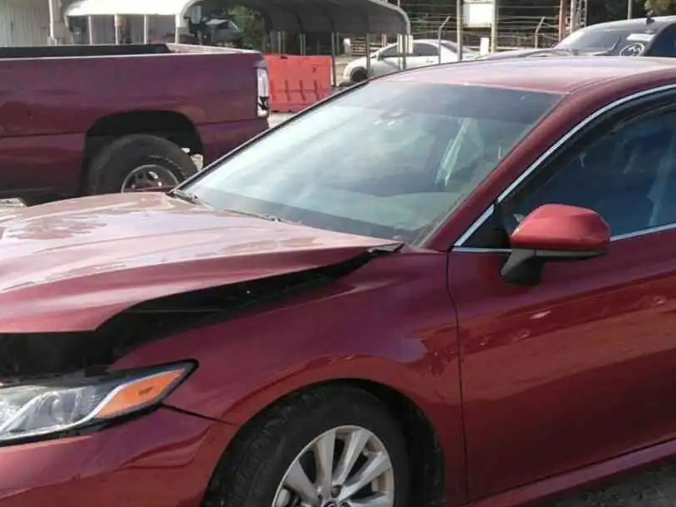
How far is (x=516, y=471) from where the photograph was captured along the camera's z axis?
3.71 meters

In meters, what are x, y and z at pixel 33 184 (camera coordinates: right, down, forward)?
(-2.21, -0.48, 8.70)

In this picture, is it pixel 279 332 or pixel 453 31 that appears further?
pixel 453 31

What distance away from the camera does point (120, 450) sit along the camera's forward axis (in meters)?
2.99

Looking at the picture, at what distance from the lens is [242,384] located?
3.13m

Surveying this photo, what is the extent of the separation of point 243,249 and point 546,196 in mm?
1056

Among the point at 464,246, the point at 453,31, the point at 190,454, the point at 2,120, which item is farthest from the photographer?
the point at 453,31

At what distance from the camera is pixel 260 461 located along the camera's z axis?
10.4 feet

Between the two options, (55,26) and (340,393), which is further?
(55,26)

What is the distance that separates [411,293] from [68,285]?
39.1 inches

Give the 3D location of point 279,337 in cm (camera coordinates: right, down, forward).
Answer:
(-16, 24, 322)

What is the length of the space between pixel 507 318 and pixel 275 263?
78 centimetres

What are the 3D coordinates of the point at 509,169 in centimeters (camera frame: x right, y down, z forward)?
(57, -27, 383)

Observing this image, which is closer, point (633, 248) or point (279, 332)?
point (279, 332)

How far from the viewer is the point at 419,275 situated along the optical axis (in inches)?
139

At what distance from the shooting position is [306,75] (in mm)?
21981

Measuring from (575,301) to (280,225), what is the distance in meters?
1.01

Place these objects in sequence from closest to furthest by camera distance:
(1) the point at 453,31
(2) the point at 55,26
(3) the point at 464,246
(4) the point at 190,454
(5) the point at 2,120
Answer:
(4) the point at 190,454 → (3) the point at 464,246 → (5) the point at 2,120 → (2) the point at 55,26 → (1) the point at 453,31

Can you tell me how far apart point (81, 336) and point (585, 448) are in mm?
1754

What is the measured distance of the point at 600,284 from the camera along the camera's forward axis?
3.83 meters

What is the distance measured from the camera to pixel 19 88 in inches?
337

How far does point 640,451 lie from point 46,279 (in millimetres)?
2134

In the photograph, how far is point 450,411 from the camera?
351 centimetres
